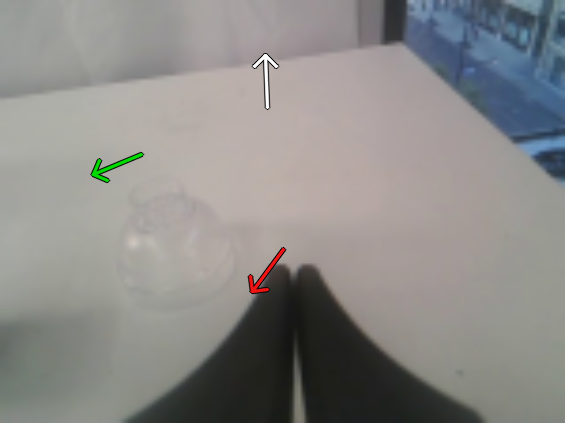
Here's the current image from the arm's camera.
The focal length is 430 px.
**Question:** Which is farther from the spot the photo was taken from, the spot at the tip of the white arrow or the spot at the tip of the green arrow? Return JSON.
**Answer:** {"answer": "spot at the tip of the white arrow"}

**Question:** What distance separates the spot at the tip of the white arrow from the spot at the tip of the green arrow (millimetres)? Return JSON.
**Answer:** {"answer_mm": 396}

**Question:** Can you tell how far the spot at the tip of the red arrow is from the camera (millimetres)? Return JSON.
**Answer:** {"answer_mm": 330}

